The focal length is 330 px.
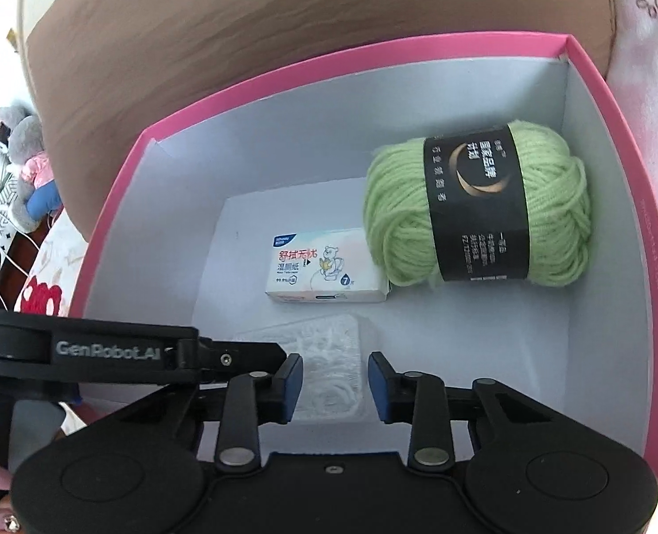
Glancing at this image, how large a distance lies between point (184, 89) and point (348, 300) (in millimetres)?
187

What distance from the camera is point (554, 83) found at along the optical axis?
113mm

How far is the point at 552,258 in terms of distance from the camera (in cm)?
12.1

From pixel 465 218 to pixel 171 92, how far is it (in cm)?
21.6

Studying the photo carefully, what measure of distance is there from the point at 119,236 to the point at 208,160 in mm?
92

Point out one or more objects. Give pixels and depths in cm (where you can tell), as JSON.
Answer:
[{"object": "grey plush toy", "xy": [25, 158]}, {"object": "brown cushion", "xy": [204, 47], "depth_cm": 16.8}]

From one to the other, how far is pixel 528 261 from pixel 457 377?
2.90 inches

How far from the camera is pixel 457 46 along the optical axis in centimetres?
12.0

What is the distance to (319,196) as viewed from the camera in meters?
0.246

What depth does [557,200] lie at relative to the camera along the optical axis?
109mm

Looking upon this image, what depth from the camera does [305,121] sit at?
192mm

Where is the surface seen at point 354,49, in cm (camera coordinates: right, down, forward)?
(1.2, -10.8, 13.7)

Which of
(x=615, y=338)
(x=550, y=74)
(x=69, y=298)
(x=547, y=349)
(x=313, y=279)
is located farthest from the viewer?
(x=69, y=298)

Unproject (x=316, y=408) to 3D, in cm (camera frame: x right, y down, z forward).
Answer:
(-0.8, 8.1, 17.7)

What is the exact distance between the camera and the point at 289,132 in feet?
0.667

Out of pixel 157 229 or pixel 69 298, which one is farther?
pixel 69 298

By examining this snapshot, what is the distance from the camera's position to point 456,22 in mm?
122
